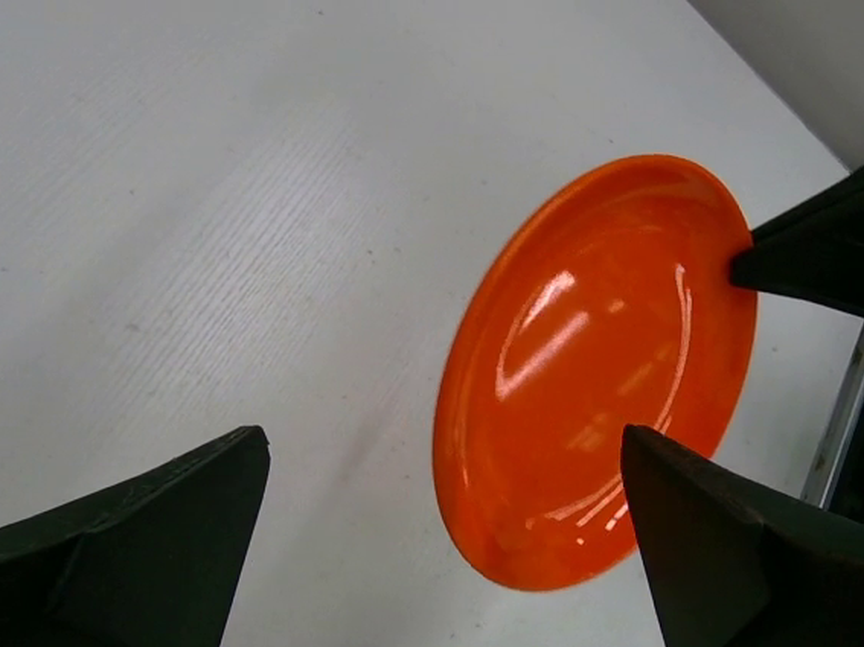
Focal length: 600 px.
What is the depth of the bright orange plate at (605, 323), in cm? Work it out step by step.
Actual span ≈ 13.8 cm
Opposite edges: (491, 579), (697, 166)
Apparent span = √((697 - 491)² + (579 - 166)²) = 462 px
Distance from the camera = focal length · actual span / apparent span = 600 · 13.8 / 462 = 17.9 cm
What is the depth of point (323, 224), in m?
0.373
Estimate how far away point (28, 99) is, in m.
0.318
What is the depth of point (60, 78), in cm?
32.5
